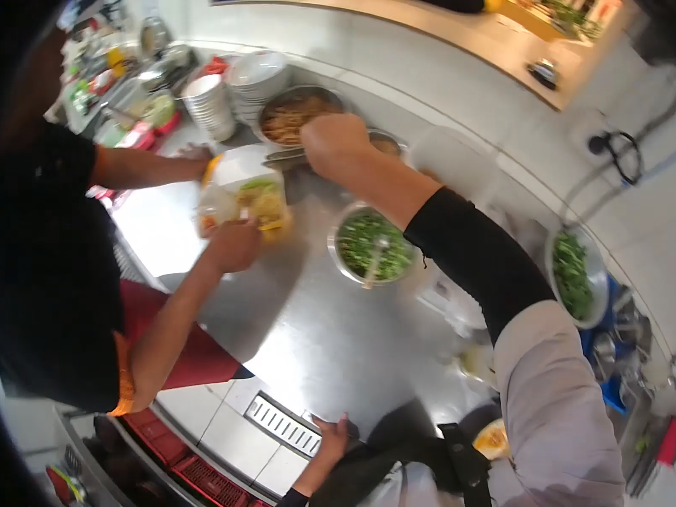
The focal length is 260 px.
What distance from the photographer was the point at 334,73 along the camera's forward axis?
0.519 meters

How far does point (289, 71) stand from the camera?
0.529 meters

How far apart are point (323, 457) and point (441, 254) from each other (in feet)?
1.369

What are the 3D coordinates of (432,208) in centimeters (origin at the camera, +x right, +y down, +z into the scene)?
(9.5, -4.7, 24.9)

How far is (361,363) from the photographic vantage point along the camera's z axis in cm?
48.6

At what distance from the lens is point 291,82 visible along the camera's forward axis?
22.18 inches

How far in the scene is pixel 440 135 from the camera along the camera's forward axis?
46.3cm

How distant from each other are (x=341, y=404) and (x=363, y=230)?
0.364 m

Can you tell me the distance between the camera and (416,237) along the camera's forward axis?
0.258 m

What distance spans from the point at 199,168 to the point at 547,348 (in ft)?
2.437

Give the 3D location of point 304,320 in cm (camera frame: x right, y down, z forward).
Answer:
(-7.1, 13.6, 51.6)

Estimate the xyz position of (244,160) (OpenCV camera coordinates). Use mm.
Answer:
(-235, -228, 582)

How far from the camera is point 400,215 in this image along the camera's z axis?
0.247 m

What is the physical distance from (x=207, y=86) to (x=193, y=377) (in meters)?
0.765

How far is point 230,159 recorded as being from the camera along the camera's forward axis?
58.7cm

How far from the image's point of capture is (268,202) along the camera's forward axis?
542 millimetres
